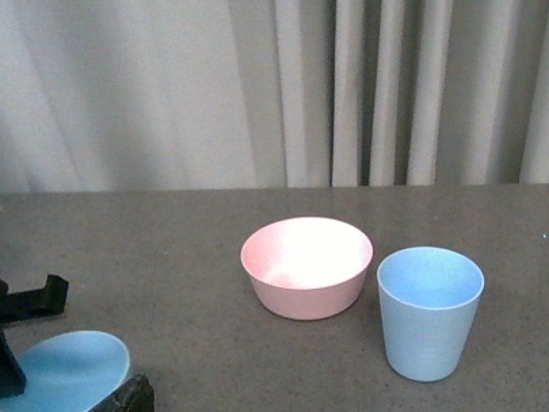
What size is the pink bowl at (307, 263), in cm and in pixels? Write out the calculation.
Physical size ≈ 11.3 cm
Edge pixels: (246, 268), (366, 268)
Apparent size = 366 − 246 = 120 px
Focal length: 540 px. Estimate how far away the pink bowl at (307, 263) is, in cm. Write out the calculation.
Distance = focal length × physical size ÷ apparent size = 540 × 11.3 ÷ 120 = 50.9 cm
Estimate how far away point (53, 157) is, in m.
0.71
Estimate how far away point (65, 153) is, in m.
0.71
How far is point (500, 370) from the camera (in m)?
0.43
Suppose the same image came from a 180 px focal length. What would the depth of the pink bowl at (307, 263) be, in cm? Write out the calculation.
Distance = focal length × physical size ÷ apparent size = 180 × 11.3 ÷ 120 = 17.0 cm
